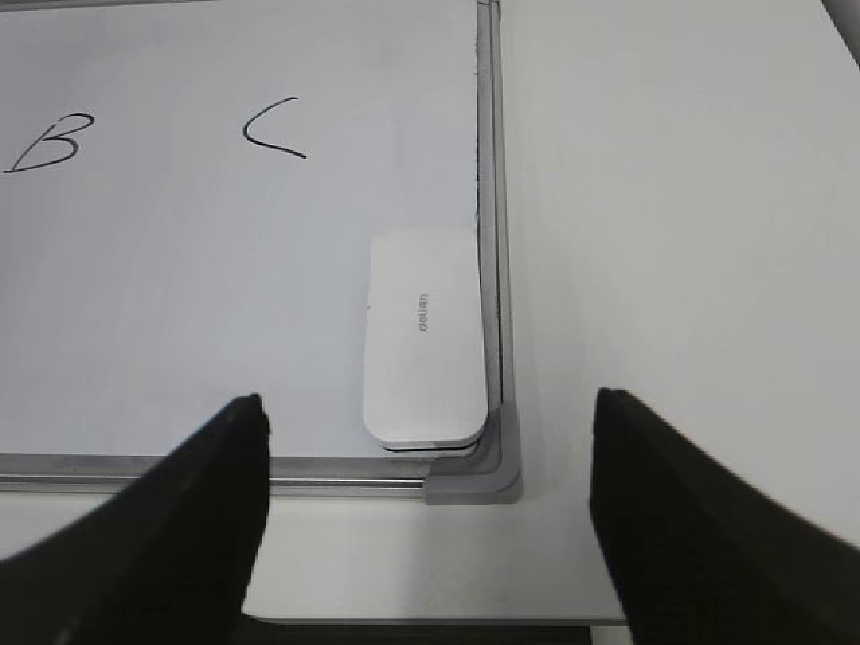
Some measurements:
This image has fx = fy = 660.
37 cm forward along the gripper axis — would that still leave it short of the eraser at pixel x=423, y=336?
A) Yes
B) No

B

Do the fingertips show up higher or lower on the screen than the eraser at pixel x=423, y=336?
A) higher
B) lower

B

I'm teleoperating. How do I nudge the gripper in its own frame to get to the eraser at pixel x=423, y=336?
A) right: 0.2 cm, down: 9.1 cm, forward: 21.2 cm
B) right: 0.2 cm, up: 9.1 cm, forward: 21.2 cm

A

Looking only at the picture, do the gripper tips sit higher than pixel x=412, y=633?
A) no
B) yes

B

